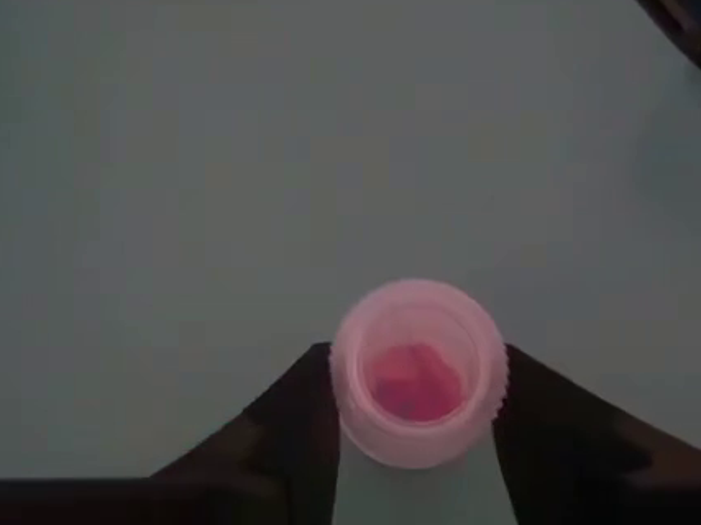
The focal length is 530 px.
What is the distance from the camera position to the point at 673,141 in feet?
0.609

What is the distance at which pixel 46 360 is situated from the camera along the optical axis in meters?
0.162

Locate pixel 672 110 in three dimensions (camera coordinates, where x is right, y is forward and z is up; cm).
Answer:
(11.7, 19.0, 5.5)

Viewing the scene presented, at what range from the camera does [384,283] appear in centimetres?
16.9

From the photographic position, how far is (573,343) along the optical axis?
6.33 inches

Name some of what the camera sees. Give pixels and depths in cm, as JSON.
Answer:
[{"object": "small white medicine bottle", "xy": [416, 373], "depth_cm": 10.7}]

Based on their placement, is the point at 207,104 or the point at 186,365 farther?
the point at 207,104

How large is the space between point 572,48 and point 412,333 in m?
0.151

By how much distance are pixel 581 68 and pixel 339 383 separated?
0.539ft

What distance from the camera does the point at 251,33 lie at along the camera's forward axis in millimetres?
204

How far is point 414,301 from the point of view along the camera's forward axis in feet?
0.347

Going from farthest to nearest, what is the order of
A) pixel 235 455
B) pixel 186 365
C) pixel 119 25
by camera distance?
1. pixel 119 25
2. pixel 186 365
3. pixel 235 455

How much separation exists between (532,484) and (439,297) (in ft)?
0.130

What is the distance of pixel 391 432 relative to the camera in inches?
3.81

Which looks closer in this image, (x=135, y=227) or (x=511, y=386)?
(x=511, y=386)

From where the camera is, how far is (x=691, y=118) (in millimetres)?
189

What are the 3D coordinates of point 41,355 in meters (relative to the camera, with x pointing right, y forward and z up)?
(-0.094, 0.163, -0.028)

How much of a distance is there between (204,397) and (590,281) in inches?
4.94
